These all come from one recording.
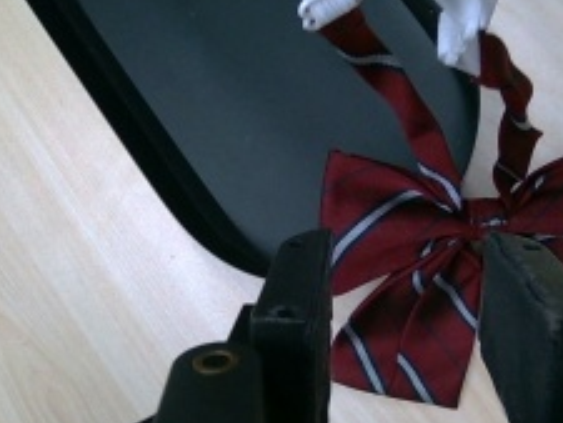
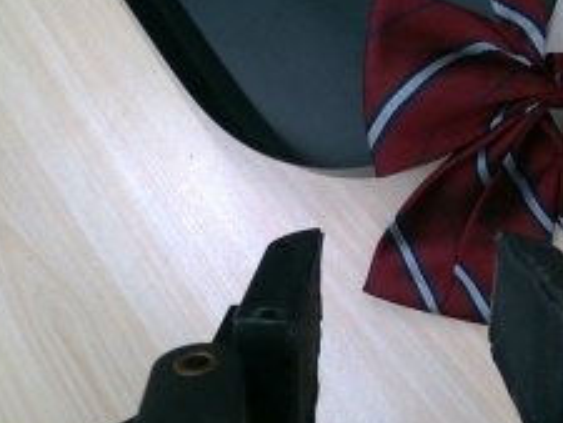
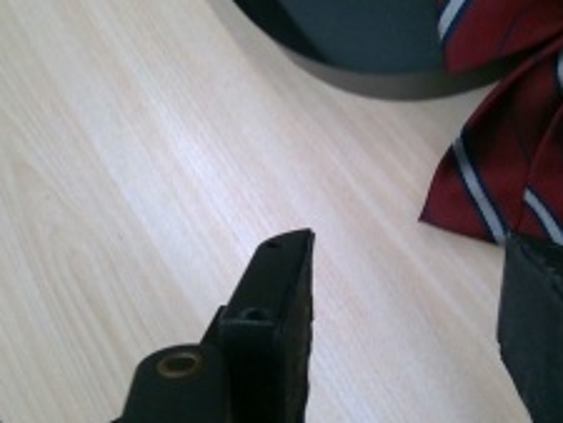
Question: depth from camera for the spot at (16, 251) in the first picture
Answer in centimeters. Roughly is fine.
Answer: 32

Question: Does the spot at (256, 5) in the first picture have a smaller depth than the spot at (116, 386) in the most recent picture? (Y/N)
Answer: N

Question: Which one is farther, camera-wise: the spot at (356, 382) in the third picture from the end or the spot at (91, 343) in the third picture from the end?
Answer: spot at (91, 343) in the third picture from the end

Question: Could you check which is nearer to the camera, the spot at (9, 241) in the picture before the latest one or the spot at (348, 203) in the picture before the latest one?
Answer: spot at (348, 203) in the picture before the latest one

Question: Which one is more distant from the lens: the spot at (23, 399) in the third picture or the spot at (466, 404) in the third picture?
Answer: spot at (23, 399) in the third picture

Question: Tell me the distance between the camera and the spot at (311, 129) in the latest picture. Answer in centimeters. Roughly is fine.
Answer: 21

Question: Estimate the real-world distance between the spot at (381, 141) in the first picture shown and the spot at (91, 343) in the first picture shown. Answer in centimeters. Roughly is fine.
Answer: 18

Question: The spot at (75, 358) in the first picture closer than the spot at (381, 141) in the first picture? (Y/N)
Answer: N

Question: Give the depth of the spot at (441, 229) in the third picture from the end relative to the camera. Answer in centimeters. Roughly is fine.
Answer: 21

